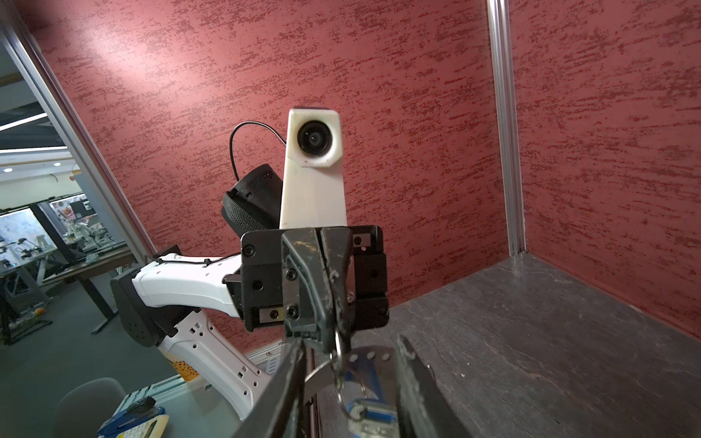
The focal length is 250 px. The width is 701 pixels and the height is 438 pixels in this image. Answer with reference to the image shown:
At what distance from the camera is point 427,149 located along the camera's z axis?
2.276 ft

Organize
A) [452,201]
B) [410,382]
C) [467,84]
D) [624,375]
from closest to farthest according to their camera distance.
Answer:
1. [410,382]
2. [624,375]
3. [467,84]
4. [452,201]

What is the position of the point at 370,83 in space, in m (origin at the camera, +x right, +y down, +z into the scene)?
(0.061, -0.305, 0.623)

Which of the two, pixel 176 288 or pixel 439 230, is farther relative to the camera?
pixel 439 230

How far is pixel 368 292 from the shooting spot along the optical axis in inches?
7.20

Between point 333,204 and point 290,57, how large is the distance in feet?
1.756

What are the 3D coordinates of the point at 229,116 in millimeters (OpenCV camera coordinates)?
(-278, -215, 586)

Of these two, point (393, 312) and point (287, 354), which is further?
point (393, 312)

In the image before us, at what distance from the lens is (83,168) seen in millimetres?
543

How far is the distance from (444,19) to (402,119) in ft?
0.795

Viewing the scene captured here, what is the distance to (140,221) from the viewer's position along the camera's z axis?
2.006ft

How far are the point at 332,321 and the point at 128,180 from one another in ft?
2.357

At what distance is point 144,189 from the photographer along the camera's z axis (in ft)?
1.954

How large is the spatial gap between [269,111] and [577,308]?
841 mm

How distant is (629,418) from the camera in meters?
0.381

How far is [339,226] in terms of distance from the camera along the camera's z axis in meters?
0.169

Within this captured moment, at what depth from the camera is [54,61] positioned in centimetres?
50.7
